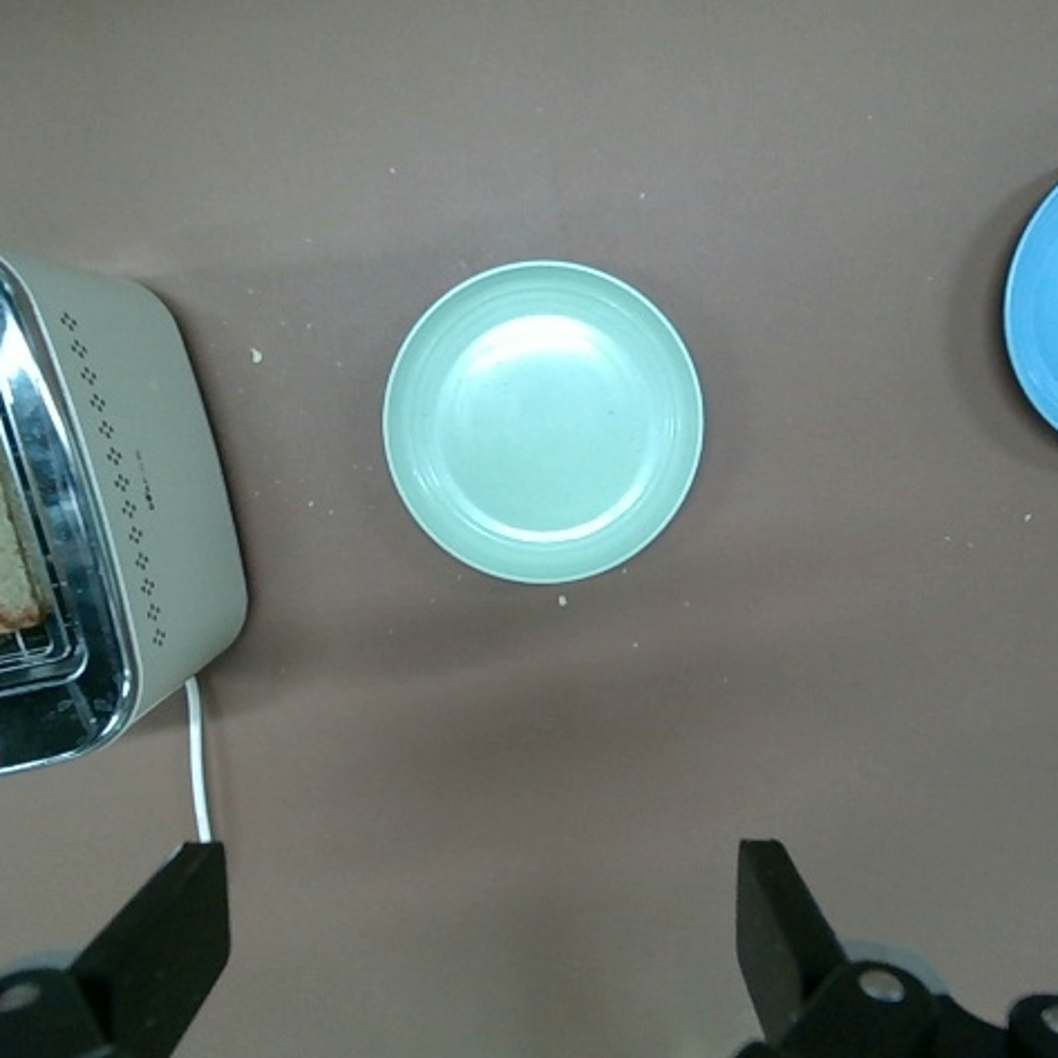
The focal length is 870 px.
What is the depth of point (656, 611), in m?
0.582
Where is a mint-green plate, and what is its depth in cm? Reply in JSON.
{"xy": [544, 397], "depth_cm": 55.2}
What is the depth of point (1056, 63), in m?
0.523
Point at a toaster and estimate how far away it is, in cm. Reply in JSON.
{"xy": [72, 354], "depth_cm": 40.4}
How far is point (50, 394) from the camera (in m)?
0.383
